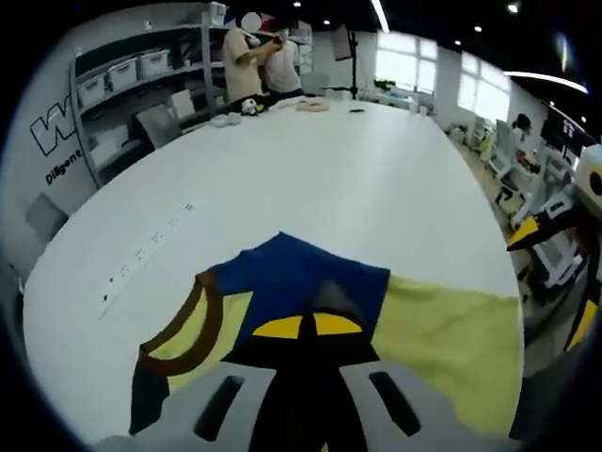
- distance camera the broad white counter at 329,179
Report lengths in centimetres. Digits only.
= 38.2
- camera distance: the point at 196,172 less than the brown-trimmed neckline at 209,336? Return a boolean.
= false
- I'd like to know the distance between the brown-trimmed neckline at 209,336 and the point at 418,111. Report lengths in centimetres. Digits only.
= 185.4
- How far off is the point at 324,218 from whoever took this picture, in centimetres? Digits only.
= 29.5
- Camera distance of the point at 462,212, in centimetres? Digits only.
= 30.9
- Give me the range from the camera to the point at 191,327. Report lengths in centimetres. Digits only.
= 16.6
